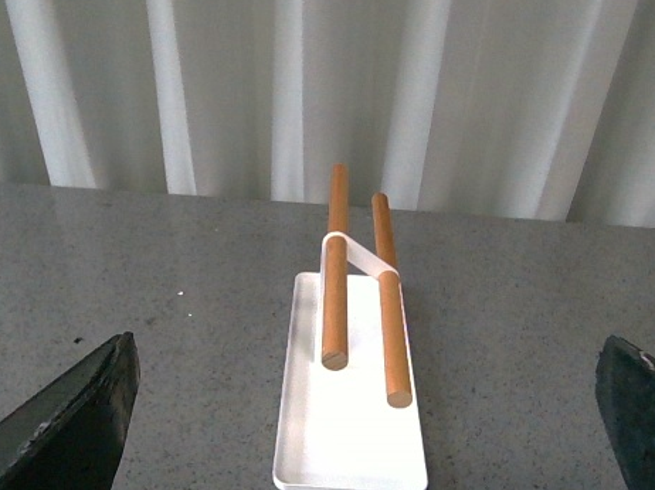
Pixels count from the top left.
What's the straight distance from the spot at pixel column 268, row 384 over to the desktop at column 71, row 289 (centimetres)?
23.7 cm.
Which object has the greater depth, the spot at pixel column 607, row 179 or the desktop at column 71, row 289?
The spot at pixel column 607, row 179.
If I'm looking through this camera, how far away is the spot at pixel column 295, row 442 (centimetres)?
41.4 cm.
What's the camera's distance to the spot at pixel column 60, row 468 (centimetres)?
7.4 cm.
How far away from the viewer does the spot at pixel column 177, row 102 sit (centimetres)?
65.5 cm.
